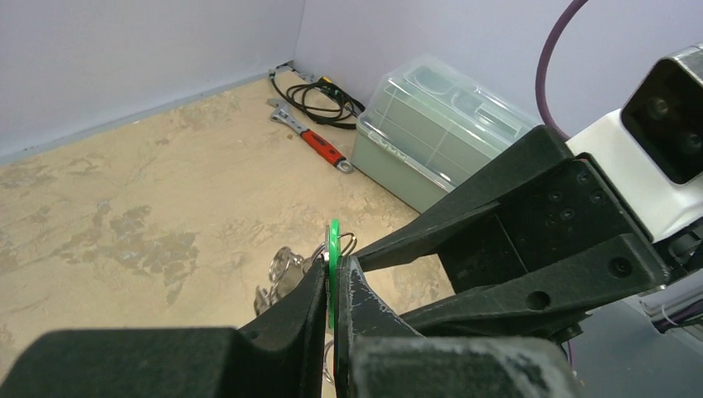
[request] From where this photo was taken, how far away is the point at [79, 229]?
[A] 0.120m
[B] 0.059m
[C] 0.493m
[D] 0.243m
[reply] C
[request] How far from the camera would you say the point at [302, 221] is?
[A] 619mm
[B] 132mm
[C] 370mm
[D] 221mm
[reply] A
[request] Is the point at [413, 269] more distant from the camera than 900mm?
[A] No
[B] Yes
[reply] A
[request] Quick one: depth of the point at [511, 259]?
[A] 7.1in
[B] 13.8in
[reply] A
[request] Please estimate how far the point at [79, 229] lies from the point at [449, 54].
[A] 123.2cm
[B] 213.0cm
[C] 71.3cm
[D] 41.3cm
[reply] C
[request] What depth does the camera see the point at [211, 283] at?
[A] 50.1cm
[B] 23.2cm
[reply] A
